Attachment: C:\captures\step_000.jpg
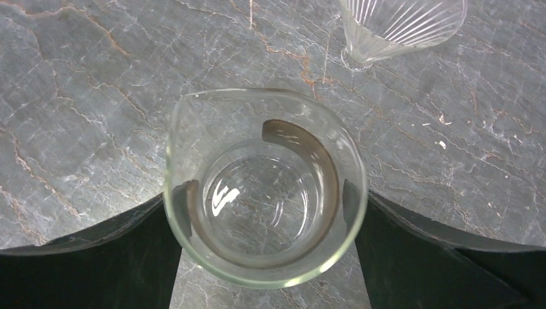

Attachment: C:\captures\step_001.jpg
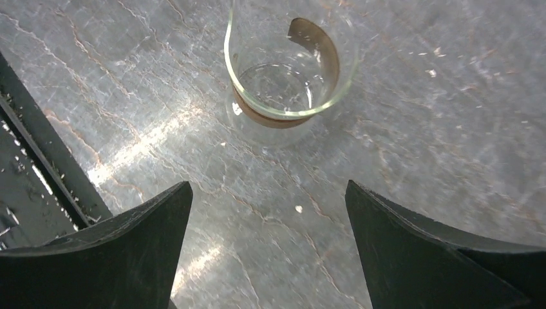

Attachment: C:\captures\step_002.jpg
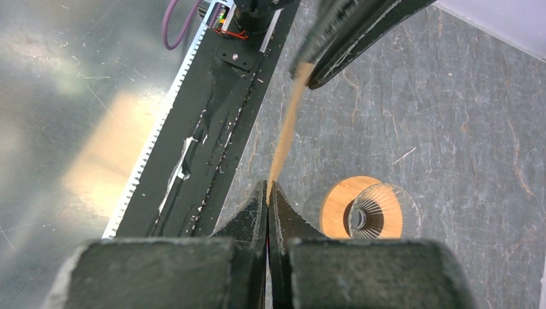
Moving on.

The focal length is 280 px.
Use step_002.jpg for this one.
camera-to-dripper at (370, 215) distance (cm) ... 39.0
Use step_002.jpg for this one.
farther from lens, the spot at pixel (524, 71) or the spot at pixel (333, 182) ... spot at pixel (524, 71)
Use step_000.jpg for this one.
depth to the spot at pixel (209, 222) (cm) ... 22.1
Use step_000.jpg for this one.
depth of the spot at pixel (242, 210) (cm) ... 22.5
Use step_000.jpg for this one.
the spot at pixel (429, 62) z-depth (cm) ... 27.5
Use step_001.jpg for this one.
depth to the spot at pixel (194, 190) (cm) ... 27.0
